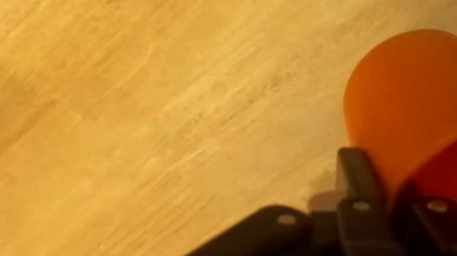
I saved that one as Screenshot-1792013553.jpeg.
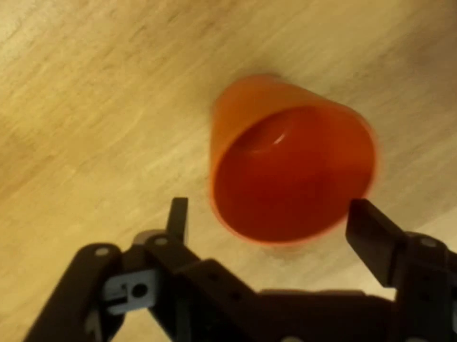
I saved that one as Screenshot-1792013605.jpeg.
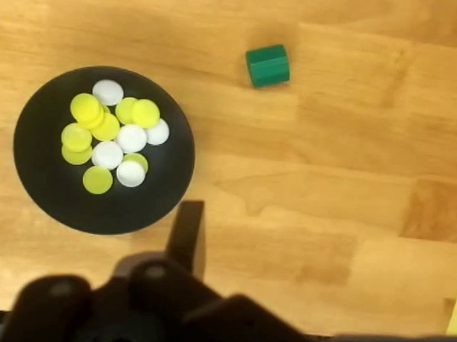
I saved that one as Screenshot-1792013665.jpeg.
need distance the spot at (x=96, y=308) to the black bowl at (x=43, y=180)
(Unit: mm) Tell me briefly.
About 455 mm.
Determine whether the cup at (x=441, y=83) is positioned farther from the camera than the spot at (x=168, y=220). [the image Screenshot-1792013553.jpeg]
No.
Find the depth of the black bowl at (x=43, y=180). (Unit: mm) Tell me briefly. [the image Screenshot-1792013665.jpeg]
It's roughly 538 mm from the lens.
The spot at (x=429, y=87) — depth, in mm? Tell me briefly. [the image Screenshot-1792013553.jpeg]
Roughly 150 mm from the viewpoint.
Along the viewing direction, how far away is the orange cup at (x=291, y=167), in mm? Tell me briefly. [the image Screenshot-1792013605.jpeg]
208 mm.
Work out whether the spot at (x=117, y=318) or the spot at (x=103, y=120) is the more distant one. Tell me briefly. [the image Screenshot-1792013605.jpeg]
The more distant is the spot at (x=103, y=120).
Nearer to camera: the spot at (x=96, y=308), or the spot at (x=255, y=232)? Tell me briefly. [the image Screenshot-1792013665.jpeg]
Pretty sure it's the spot at (x=96, y=308).
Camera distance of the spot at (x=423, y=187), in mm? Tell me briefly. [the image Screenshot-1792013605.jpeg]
It's roughly 278 mm from the lens.
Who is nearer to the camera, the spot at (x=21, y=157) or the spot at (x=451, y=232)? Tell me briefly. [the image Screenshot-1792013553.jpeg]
That would be the spot at (x=451, y=232).
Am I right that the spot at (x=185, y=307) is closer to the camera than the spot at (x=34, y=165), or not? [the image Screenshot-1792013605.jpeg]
Yes.
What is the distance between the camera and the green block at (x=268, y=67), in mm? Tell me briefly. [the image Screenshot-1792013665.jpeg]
Depth: 521 mm.
